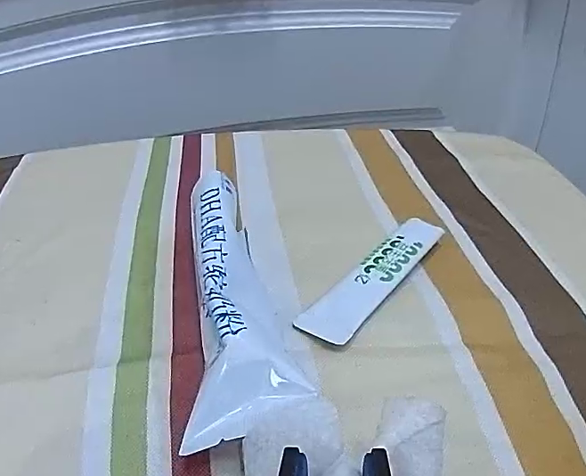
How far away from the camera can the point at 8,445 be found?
157 millimetres

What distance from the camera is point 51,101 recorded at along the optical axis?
0.547m

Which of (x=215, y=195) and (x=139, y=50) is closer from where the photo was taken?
(x=215, y=195)

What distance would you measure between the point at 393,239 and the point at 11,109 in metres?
0.482

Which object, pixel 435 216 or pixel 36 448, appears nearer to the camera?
pixel 36 448

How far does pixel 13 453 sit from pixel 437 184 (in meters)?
0.253

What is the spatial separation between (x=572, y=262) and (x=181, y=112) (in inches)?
18.46

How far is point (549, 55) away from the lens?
0.652 m

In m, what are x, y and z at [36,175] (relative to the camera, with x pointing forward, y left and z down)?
(0.325, 0.164, -0.045)

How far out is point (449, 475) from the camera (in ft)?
0.490

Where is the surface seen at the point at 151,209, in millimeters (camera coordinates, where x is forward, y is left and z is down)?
(282, 74, -16)

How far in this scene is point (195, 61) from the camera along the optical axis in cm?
57.9

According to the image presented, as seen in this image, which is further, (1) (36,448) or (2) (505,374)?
(2) (505,374)

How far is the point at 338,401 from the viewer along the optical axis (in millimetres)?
175

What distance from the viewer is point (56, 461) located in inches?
6.05

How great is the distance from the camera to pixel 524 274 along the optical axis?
0.771 ft

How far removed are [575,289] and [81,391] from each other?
21.2 cm

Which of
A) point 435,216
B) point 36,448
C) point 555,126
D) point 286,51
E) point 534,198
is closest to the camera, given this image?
point 36,448

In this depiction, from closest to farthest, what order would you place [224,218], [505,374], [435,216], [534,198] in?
[505,374] < [224,218] < [435,216] < [534,198]

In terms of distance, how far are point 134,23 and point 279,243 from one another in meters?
0.403

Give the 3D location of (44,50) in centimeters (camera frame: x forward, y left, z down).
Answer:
(52.0, 26.2, -20.7)

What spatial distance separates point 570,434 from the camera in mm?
160

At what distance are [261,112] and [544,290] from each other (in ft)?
1.538
